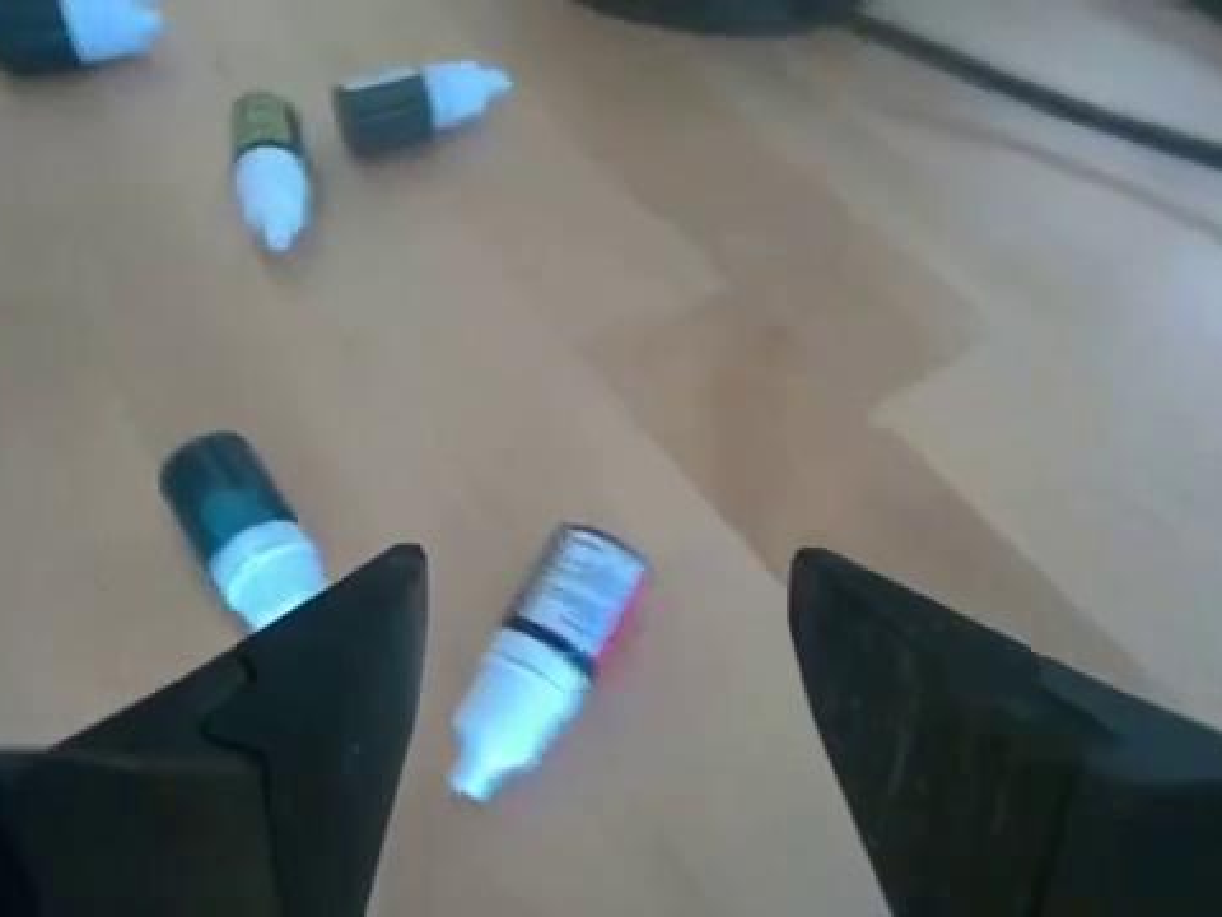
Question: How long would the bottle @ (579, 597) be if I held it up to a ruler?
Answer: close to 4.9 cm

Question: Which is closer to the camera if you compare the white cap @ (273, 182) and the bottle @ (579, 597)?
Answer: The bottle is nearer.

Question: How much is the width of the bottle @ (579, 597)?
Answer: Close to 1.7 cm.

